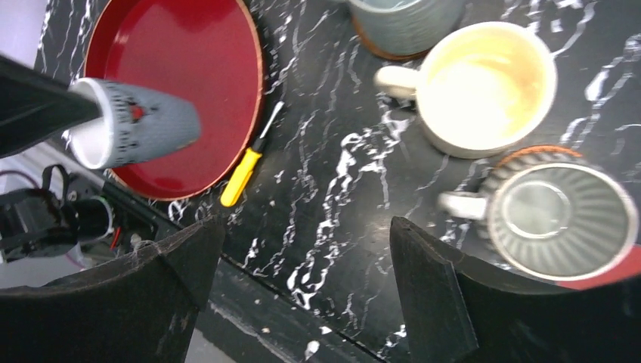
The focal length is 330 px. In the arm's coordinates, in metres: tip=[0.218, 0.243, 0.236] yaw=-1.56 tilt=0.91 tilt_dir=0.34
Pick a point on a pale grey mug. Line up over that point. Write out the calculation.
Pale grey mug: at (404, 26)
Going straight down, the gripper lands at: (391, 195)
Offset right in the image ~ 0.025 m
Offset up in the image ~ 0.145 m
Image right, in the arm's axes = (cos(yaw), sin(yaw)) = (cos(-1.56), sin(-1.56)) = (0.011, -1.000)
Image up, in the arm's axes = (-sin(yaw), cos(yaw)) = (1.000, 0.011)
Move = offset right * image right + offset up * image up = 0.025 * (0.011, -1.000) + 0.145 * (1.000, 0.011) = (0.145, -0.023) m
Target = tip + move = (0.218, 0.243) + (0.145, -0.023) = (0.363, 0.220) m
Distance to move = sqrt(0.145**2 + (-0.023)**2) = 0.147 m
Lined up before the move (within 0.02 m)? 0.147 >= 0.02, so no
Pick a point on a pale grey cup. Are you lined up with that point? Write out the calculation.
Pale grey cup: at (147, 125)
Going straight down, the gripper lands at: (391, 195)
Offset right in the image ~ -0.160 m
Offset up in the image ~ 0.063 m
Image right, in the arm's axes = (cos(yaw), sin(yaw)) = (cos(-1.56), sin(-1.56)) = (0.011, -1.000)
Image up, in the arm's axes = (-sin(yaw), cos(yaw)) = (1.000, 0.011)
Move = offset right * image right + offset up * image up = -0.160 * (0.011, -1.000) + 0.063 * (1.000, 0.011) = (0.061, 0.161) m
Target = tip + move = (0.218, 0.243) + (0.061, 0.161) = (0.279, 0.404) m
Distance to move = sqrt(0.061**2 + 0.161**2) = 0.172 m
Lined up (within 0.02 m)? 0.172 >= 0.02, so no
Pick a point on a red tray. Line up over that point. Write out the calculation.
Red tray: at (174, 47)
Going straight down, the gripper lands at: (391, 195)
Offset right in the image ~ -0.288 m
Offset up in the image ~ 0.198 m
Image right, in the arm's axes = (cos(yaw), sin(yaw)) = (cos(-1.56), sin(-1.56)) = (0.011, -1.000)
Image up, in the arm's axes = (-sin(yaw), cos(yaw)) = (1.000, 0.011)
Move = offset right * image right + offset up * image up = -0.288 * (0.011, -1.000) + 0.198 * (1.000, 0.011) = (0.195, 0.290) m
Target = tip + move = (0.218, 0.243) + (0.195, 0.290) = (0.413, 0.533) m
Distance to move = sqrt(0.195**2 + 0.290**2) = 0.349 m
Lined up before the move (within 0.02 m)? 0.349 >= 0.02, so no
